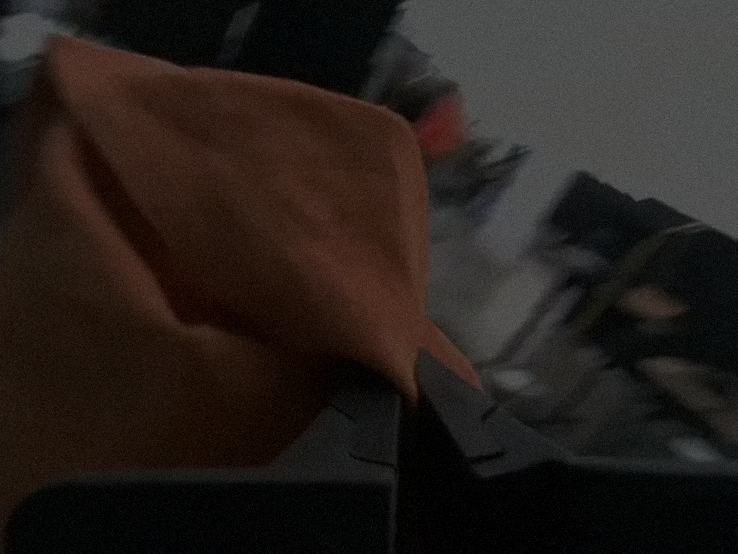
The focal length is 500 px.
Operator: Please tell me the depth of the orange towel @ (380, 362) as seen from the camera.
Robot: 0.086 meters
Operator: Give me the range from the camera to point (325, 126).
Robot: 0.105 meters
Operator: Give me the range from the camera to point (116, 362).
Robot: 0.092 meters
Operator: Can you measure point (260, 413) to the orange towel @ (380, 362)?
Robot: 0.025 meters
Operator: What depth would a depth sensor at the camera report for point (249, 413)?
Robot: 0.090 meters
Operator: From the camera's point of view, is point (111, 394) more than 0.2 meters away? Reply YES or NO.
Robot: NO
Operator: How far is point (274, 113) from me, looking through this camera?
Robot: 0.105 meters
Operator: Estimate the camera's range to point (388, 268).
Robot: 0.096 meters
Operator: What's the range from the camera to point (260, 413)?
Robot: 0.091 meters
